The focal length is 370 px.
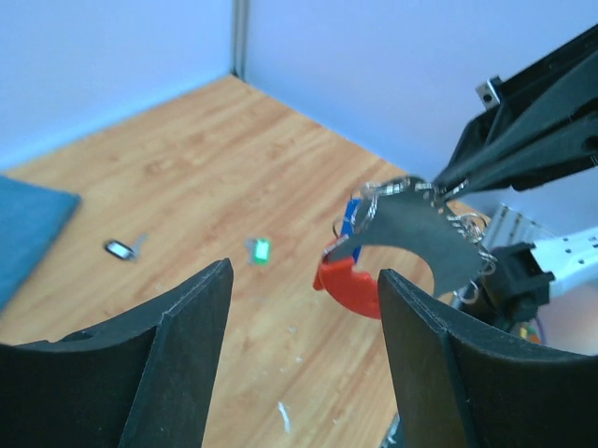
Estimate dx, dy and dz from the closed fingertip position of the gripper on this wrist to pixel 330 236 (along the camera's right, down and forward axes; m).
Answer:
(0.045, -0.002, 0.482)

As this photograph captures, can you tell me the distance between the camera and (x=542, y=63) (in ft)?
0.694

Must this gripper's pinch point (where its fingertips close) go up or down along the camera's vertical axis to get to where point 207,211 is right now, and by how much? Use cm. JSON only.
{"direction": "up", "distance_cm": 4.5}

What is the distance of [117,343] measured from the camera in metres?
0.066

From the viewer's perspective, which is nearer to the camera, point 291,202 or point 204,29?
point 291,202

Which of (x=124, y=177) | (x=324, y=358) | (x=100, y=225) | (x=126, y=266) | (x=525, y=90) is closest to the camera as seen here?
(x=525, y=90)

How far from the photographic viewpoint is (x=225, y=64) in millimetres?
935

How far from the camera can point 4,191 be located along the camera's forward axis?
1.777 ft

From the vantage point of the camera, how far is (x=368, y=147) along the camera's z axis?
877mm

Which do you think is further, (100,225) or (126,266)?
(100,225)

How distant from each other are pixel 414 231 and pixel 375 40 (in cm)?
65.7

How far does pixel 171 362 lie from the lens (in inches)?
3.35

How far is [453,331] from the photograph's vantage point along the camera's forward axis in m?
0.081

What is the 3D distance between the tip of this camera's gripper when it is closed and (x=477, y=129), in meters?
0.169

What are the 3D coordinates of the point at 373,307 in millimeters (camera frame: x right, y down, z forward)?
(44, 51, 234)

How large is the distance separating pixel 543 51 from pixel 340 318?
541 millimetres

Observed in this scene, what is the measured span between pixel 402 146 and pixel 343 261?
2.236 ft

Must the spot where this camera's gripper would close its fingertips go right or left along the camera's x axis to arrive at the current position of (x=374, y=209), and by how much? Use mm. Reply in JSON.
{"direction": "right", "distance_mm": 35}

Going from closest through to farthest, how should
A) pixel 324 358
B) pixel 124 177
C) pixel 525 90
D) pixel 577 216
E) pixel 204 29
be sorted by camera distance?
pixel 525 90 < pixel 324 358 < pixel 124 177 < pixel 577 216 < pixel 204 29

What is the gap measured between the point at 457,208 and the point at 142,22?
2.355 ft

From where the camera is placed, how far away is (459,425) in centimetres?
7.0

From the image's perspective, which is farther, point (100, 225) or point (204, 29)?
point (204, 29)

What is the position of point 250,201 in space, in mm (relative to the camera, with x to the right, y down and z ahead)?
(-96, -47, 652)

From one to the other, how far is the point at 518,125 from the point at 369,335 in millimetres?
391

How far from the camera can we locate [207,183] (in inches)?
26.05

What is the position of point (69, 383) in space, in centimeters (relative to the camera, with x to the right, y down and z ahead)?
(-3.4, 2.2, 5.2)

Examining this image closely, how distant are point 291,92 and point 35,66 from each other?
529 mm
